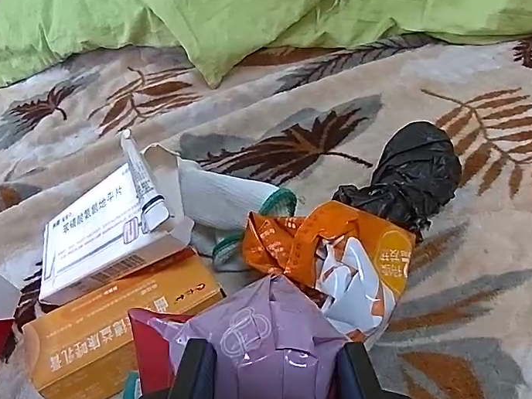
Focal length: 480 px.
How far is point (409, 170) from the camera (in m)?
0.242
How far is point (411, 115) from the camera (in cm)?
34.2
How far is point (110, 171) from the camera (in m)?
0.354
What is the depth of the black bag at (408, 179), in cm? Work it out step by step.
Actual size ≈ 4.4 cm
Edge pixels: (380, 158), (444, 207)
Apparent size = √((444 - 380)² + (207 - 158)²) = 81 px
Distance from the camera = focal length × actual size / apparent size = 480 × 4.4 / 81 = 26.1 cm
